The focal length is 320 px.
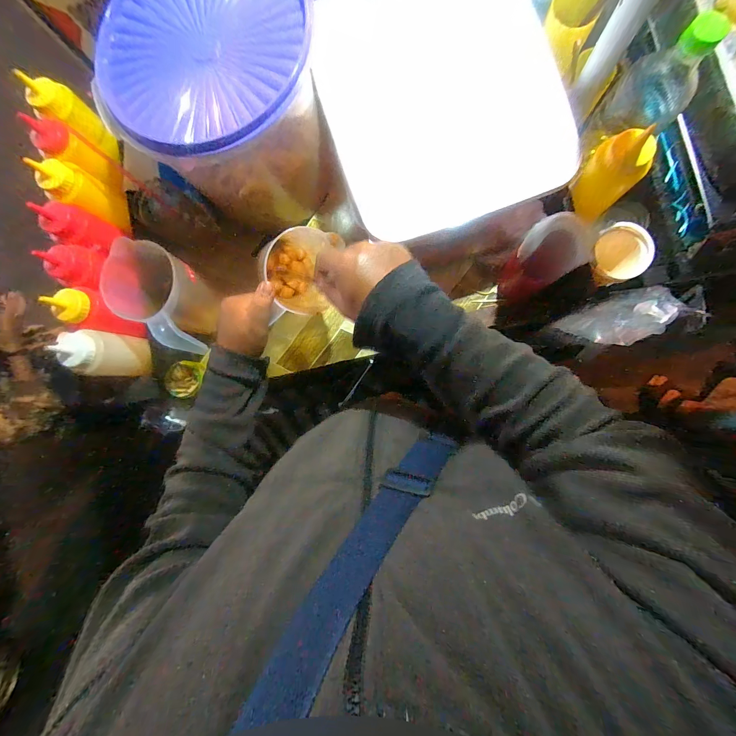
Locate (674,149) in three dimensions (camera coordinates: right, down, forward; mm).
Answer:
(406, -289, 426)

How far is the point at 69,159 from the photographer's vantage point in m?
0.440

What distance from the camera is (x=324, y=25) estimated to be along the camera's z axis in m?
0.421

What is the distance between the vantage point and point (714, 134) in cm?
38.4

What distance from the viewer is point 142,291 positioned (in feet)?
1.540

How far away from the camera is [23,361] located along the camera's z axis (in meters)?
0.866

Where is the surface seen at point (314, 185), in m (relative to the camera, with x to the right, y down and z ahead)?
(-0.086, -0.297, 0.522)

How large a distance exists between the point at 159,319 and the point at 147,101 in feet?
0.800

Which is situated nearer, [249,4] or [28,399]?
[249,4]

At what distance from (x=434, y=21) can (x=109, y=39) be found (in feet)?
1.298

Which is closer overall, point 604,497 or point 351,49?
point 604,497

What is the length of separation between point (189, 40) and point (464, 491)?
555 millimetres

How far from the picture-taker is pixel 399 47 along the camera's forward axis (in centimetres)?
43.6

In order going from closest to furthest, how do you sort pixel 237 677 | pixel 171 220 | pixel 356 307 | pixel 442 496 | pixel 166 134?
1. pixel 237 677
2. pixel 442 496
3. pixel 356 307
4. pixel 166 134
5. pixel 171 220

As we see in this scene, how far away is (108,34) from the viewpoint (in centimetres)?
36.0

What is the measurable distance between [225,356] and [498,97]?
1.623ft

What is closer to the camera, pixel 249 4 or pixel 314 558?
pixel 314 558

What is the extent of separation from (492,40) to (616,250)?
320 mm

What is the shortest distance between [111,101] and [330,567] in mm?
521

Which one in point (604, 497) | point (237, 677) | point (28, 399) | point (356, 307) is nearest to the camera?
point (237, 677)

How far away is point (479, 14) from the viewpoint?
0.423 meters

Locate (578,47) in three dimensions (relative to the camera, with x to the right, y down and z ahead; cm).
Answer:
(25.5, -38.7, 38.8)

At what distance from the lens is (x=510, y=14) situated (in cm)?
41.6
